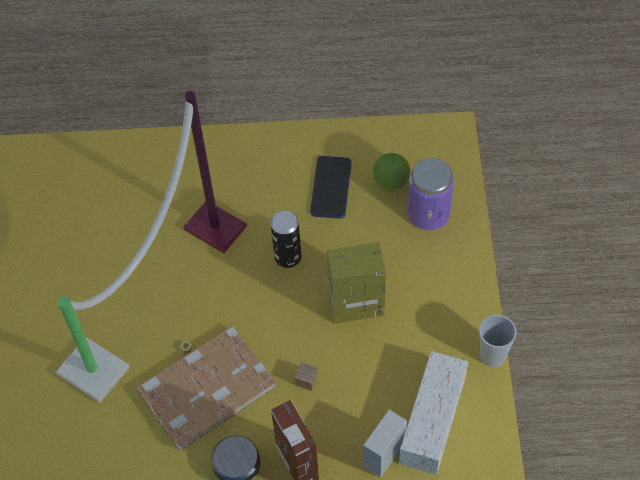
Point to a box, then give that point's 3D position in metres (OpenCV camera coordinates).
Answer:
[356,282], at (0.066, 0.077, 2.199)

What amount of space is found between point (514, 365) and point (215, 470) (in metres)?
1.190

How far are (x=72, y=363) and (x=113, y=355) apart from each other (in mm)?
77

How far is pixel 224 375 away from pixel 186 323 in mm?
145

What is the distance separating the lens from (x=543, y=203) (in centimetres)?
336.8

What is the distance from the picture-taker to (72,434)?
7.271ft

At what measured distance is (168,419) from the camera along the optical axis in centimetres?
220.5

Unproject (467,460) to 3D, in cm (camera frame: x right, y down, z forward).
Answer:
(26.2, 39.1, 216.8)

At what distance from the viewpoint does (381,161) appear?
2436 mm

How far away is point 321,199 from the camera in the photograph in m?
2.460

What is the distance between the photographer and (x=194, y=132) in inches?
84.84

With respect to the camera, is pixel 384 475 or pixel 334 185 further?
pixel 334 185

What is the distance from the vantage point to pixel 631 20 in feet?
12.163

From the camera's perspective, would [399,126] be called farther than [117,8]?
No

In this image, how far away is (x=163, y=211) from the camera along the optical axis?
2.199m

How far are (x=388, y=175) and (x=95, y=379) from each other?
693 mm

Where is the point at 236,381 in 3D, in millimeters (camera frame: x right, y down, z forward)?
(-153, 260, 2241)

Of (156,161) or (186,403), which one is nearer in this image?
(186,403)
